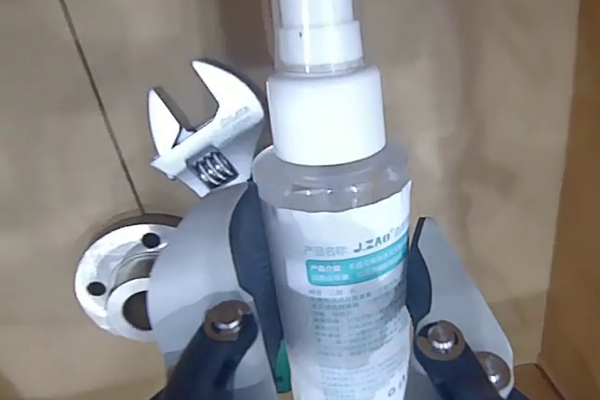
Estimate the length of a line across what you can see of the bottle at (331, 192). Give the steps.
True size ≈ 3.5 cm
Edge pixels: (264, 205), (409, 179)
Apparent size = √((409 − 264)² + (205 − 179)²) = 147 px
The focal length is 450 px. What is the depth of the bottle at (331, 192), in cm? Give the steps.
Depth = focal length × true size / apparent size = 450 × 3.5 / 147 = 10.7 cm
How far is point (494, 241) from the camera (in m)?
0.21
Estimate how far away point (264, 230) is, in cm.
12.1
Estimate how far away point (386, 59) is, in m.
0.17
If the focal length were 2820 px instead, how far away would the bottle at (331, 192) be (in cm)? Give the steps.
Depth = focal length × true size / apparent size = 2820 × 3.5 / 147 = 67.1 cm
